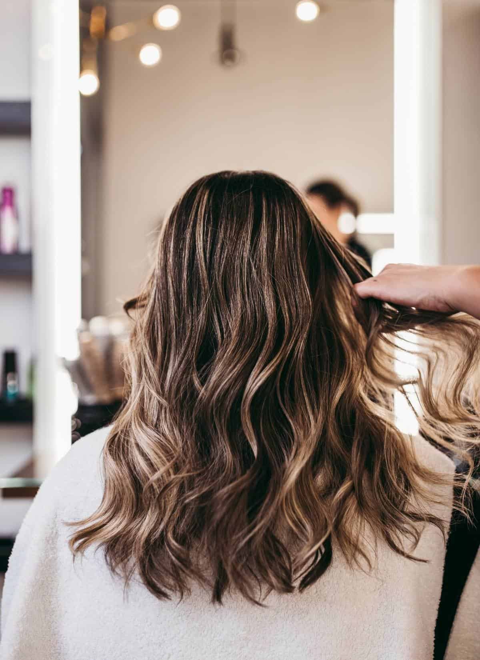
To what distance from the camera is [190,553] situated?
0.65 meters

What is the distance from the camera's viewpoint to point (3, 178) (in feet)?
6.12

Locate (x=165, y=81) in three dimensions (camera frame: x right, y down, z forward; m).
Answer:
(-0.26, -0.88, 1.96)

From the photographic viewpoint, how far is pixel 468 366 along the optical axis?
0.81m

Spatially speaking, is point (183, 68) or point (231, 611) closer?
point (231, 611)

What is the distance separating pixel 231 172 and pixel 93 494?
43 cm

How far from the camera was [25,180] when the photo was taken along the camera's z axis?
1.87 metres

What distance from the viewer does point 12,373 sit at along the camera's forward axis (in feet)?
5.94

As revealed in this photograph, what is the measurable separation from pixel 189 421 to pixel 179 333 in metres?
0.10

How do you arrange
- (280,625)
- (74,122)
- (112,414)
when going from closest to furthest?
1. (280,625)
2. (112,414)
3. (74,122)

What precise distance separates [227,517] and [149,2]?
1919 mm

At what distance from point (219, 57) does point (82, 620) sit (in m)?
1.85

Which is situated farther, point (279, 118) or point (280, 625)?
point (279, 118)

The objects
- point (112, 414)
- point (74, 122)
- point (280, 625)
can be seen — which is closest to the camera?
point (280, 625)

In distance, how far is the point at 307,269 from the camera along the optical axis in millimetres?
671

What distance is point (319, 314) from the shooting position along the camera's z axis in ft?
2.24

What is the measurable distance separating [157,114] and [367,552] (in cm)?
172

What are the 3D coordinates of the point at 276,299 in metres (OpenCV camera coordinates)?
(0.04, -0.04, 0.65)

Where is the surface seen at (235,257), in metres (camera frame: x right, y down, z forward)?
(-0.01, -0.09, 0.65)

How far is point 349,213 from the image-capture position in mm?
1988

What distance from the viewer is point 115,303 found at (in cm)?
194

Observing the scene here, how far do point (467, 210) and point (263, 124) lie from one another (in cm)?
77

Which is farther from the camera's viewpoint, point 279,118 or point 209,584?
point 279,118
